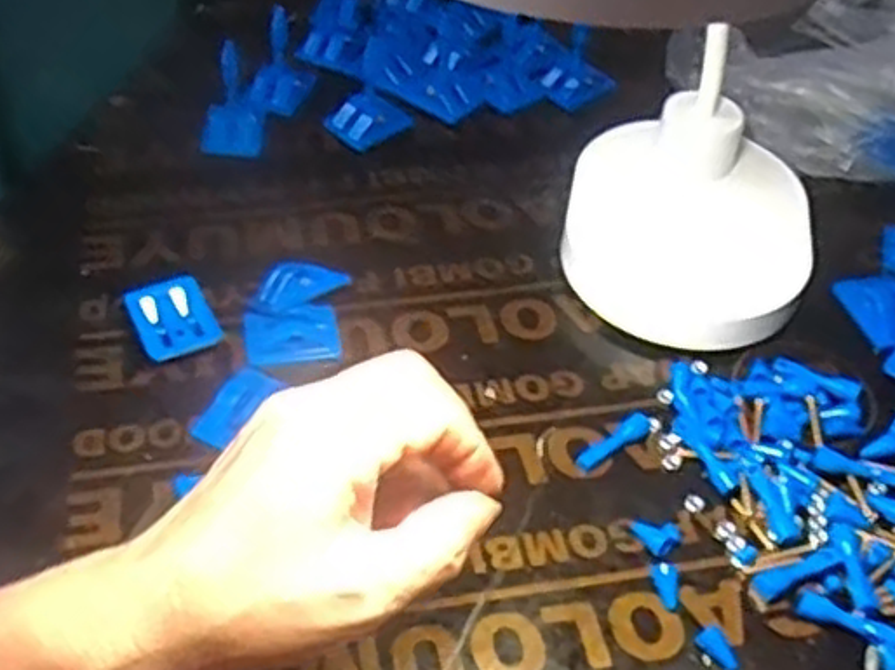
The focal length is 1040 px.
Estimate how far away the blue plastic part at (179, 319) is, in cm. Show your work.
Edges: (156, 282), (187, 355)
Actual size ≈ 3.7 cm
Size in pixels = √((187 − 156)² + (355 − 282)²) = 79 px
Distance = focal length × actual size ÷ size in pixels = 1040 × 3.7 ÷ 79 = 48.7 cm
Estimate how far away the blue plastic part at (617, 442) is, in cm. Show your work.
Edges: (578, 468), (650, 416)
Actual size ≈ 3.8 cm
Size in pixels = √((650 − 578)² + (468 − 416)²) = 89 px
Distance = focal length × actual size ÷ size in pixels = 1040 × 3.8 ÷ 89 = 44.4 cm
